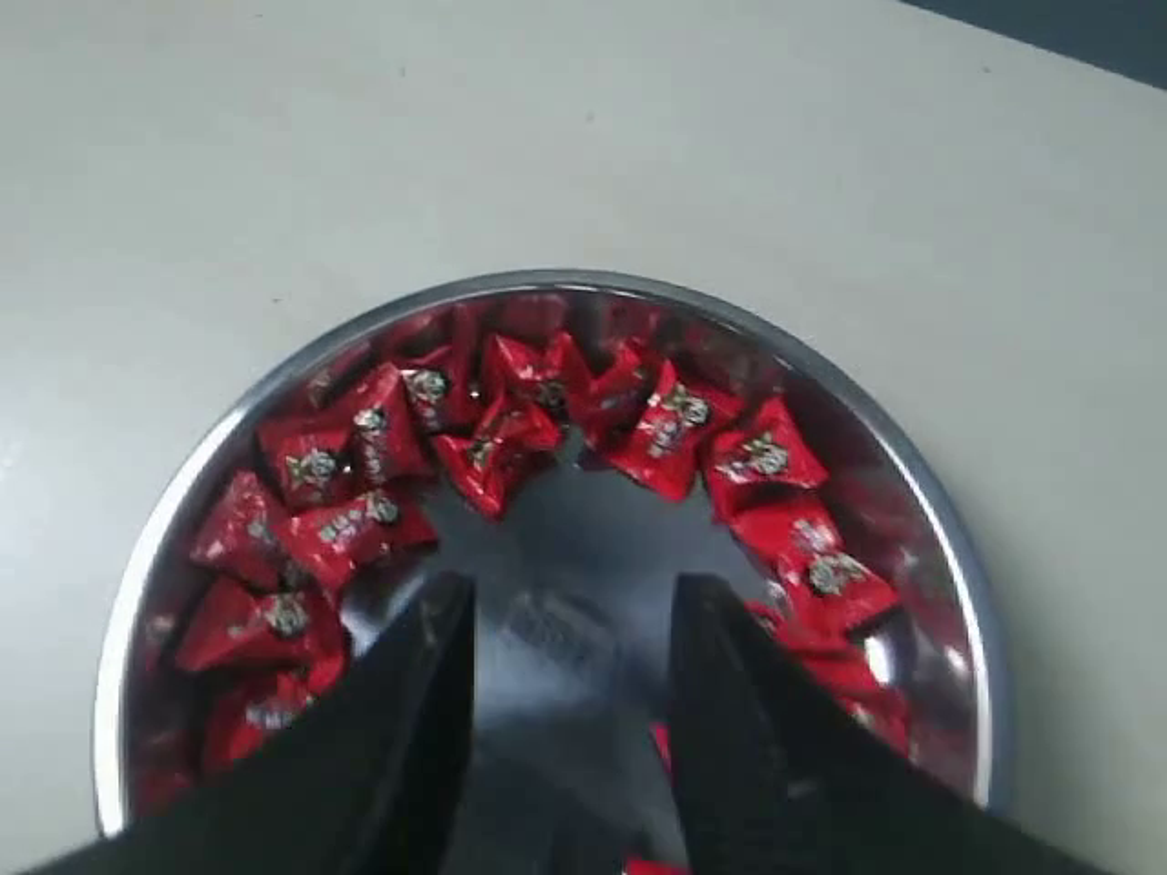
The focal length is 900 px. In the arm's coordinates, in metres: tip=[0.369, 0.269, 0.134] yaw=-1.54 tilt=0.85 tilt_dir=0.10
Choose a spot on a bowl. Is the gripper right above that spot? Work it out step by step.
Bowl: at (580, 560)
Spot straight below the gripper: (608, 765)
Error right in the image: about -0.008 m
Error up in the image: about 0.059 m
Image right, in the arm's axes = (cos(yaw), sin(yaw)) = (cos(-1.54), sin(-1.54)) = (0.031, -1.000)
Image up, in the arm's axes = (-sin(yaw), cos(yaw)) = (1.000, 0.031)
Move = error right * image right + error up * image up = -0.008 * (0.031, -1.000) + 0.059 * (1.000, 0.031) = (0.059, 0.010) m
Goal = tip + move = (0.369, 0.269) + (0.059, 0.010) = (0.428, 0.279) m
Length of the move = sqrt(0.059^2 + 0.010^2) = 0.060 m
Lined up (within 0.02 m)? 0.060 >= 0.02, so no
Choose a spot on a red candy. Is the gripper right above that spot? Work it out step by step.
Red candy: at (682, 414)
Spot straight below the gripper: (608, 765)
Error right in the image: about 0.026 m
Error up in the image: about 0.104 m
Image right, in the arm's axes = (cos(yaw), sin(yaw)) = (cos(-1.54), sin(-1.54)) = (0.031, -1.000)
Image up, in the arm's axes = (-sin(yaw), cos(yaw)) = (1.000, 0.031)
Move = error right * image right + error up * image up = 0.026 * (0.031, -1.000) + 0.104 * (1.000, 0.031) = (0.105, -0.023) m
Goal = tip + move = (0.369, 0.269) + (0.105, -0.023) = (0.474, 0.246) m
Length of the move = sqrt(0.105^2 + (-0.023)^2) = 0.107 m
Lined up (within 0.02 m)? 0.107 >= 0.02, so no
